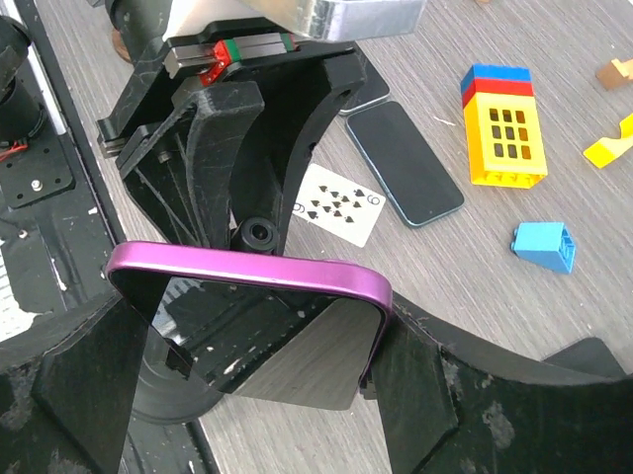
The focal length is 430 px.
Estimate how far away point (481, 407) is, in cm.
6.8
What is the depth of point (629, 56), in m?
0.52
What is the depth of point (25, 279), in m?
0.41
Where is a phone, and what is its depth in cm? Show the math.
Pixel: (424, 195)
Edge pixels: (367, 109), (439, 217)
Size in the image = sqrt((439 - 367)^2 + (217 - 109)^2) = 130 px
Physical size: about 14.5 cm
Depth = focal length * physical size / size in the image = 430 * 14.5 / 130 = 48.0 cm
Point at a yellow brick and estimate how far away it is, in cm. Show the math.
Pixel: (497, 137)
Edge pixels: (500, 94), (510, 187)
Size in the image = sqrt((510 - 500)^2 + (187 - 94)^2) = 94 px
Physical size: about 10.1 cm
Depth = focal length * physical size / size in the image = 430 * 10.1 / 94 = 46.2 cm
